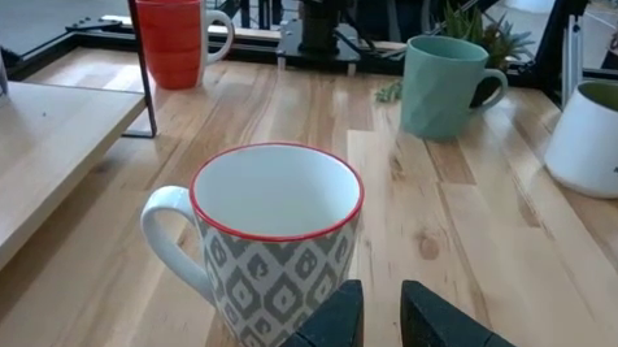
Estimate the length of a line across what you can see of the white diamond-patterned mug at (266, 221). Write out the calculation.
Physical size ≈ 10.9 cm
Edges: (195, 289), (336, 156)
Size in pixels = √((336 - 195)² + (289 - 156)²) = 194 px
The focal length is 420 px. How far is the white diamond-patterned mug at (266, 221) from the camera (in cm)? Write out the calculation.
Distance = focal length × physical size / size in pixels = 420 × 10.9 / 194 = 23.6 cm
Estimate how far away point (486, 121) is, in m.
0.554
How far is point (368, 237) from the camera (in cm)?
34.6
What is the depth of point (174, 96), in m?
0.522
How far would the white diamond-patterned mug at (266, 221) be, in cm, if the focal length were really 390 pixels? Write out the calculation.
Distance = focal length × physical size / size in pixels = 390 × 10.9 / 194 = 21.9 cm
